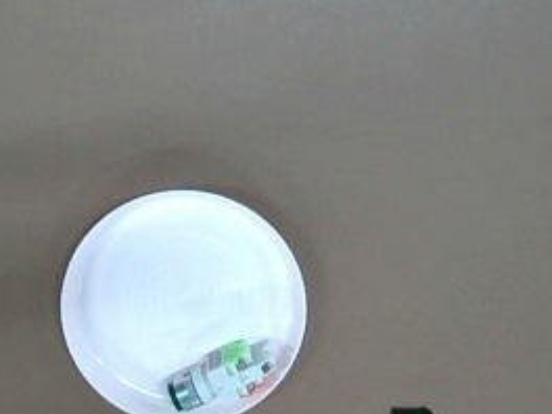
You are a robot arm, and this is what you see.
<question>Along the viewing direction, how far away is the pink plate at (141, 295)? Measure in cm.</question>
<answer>Roughly 62.2 cm.</answer>
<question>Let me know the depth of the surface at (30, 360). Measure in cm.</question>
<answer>Roughly 63.2 cm.</answer>
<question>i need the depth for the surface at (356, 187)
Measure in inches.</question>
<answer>Roughly 24.5 in.</answer>
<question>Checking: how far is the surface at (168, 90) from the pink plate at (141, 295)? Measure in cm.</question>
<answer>Roughly 15.8 cm.</answer>
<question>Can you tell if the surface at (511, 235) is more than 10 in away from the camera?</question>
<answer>Yes.</answer>
